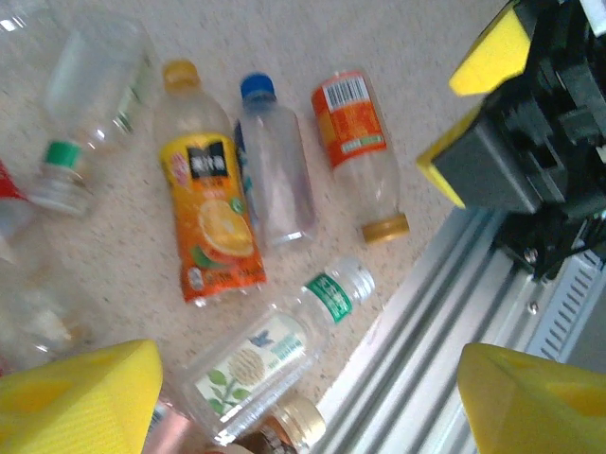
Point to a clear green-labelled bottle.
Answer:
(276, 345)

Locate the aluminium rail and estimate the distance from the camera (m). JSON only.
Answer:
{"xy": [426, 323], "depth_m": 0.333}

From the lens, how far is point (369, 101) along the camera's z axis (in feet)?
1.040

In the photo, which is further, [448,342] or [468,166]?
[448,342]

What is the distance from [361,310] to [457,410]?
0.121m

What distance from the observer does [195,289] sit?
257 mm

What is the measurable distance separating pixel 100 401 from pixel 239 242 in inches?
7.88

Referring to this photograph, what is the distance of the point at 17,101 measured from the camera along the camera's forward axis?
32.1 cm

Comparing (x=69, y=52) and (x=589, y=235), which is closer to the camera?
(x=69, y=52)

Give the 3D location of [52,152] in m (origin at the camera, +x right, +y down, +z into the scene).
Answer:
(-0.186, -0.055, 0.272)

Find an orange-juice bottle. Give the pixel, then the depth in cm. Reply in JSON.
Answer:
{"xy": [209, 222], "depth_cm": 26.4}

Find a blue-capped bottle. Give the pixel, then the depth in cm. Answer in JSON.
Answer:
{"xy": [276, 174], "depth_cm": 29.3}

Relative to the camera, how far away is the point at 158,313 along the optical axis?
0.969 feet

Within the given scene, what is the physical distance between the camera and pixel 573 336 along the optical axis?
0.360 meters

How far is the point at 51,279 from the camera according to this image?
0.890 ft

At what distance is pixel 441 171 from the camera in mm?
192

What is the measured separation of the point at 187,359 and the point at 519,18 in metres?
0.327

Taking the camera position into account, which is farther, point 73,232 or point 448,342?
point 448,342

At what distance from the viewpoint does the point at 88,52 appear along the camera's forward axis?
296 mm

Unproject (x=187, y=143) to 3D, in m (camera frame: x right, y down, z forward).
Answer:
(-0.086, -0.062, 0.275)

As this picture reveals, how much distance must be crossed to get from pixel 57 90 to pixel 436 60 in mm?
385
